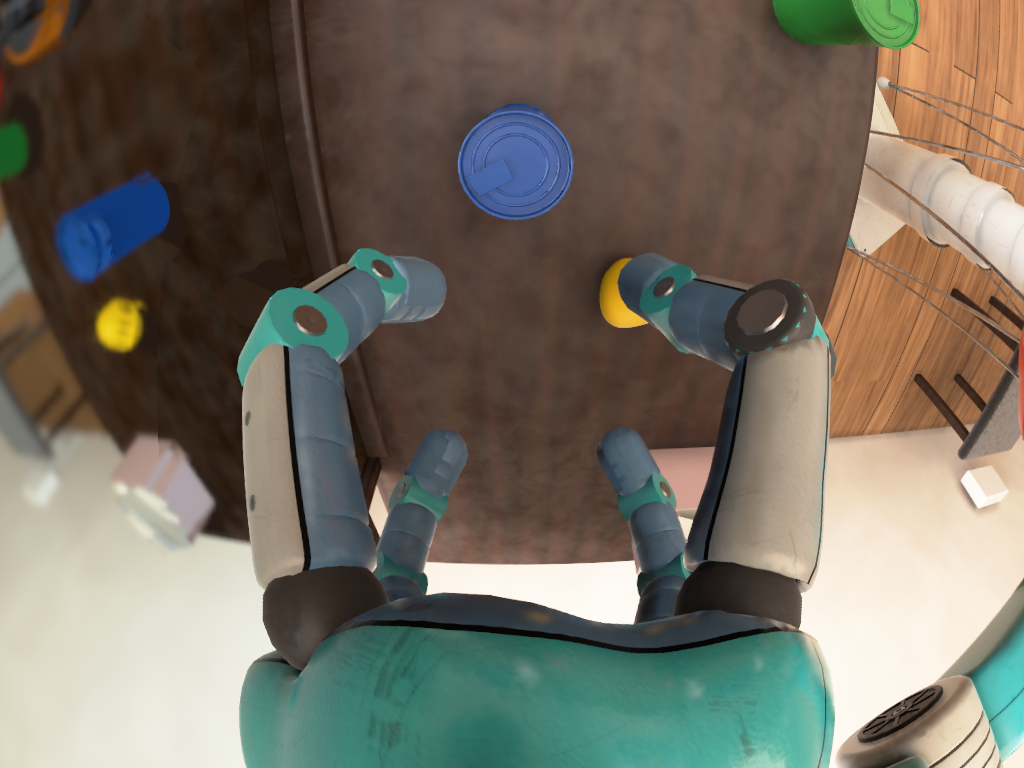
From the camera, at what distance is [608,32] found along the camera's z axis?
0.879 ft

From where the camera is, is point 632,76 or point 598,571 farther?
point 598,571

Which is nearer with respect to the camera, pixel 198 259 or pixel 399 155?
pixel 198 259

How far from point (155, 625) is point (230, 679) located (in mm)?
86

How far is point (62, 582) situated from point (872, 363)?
6.444 feet

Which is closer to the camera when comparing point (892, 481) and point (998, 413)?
point (998, 413)

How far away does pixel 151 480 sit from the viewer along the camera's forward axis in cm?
18.5

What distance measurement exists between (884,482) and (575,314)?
1.738 meters

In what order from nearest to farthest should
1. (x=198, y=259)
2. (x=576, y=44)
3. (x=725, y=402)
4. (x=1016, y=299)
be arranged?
(x=725, y=402), (x=198, y=259), (x=576, y=44), (x=1016, y=299)

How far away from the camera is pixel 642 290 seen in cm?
9.3

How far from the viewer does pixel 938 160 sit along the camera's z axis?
1.482 ft

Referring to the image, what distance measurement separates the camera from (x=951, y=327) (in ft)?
3.902

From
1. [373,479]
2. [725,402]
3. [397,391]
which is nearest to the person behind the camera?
[725,402]

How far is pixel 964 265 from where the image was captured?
1028 millimetres

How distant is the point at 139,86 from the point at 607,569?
4.443 ft

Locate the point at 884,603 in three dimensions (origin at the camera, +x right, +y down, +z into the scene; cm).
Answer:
(117.0, 68.9, 95.9)

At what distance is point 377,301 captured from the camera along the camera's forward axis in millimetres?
83

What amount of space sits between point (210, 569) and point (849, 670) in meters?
1.452

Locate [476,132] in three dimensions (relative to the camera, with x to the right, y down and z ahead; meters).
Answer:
(-0.020, -0.145, 0.232)

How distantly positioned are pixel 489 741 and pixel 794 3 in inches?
16.51

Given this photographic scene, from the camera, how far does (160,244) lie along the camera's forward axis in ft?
0.620

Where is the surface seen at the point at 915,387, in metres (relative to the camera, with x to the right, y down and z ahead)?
(1.706, 0.015, 1.377)

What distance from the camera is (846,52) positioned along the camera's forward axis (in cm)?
24.3
